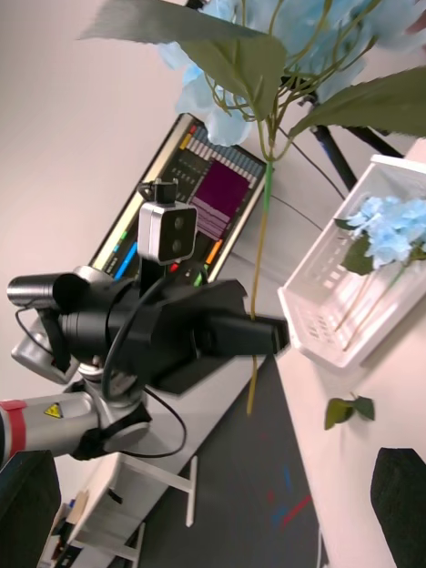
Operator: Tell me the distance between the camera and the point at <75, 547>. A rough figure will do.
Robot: 2.7 meters
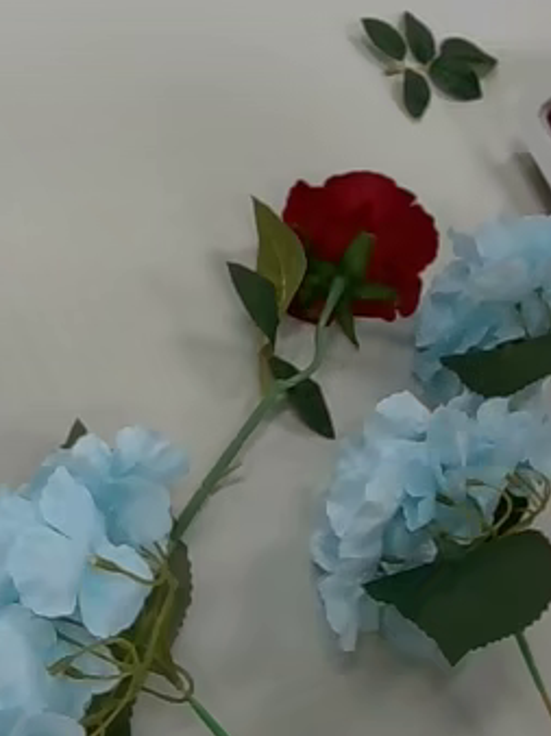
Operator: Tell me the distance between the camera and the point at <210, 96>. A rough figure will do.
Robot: 0.6 meters
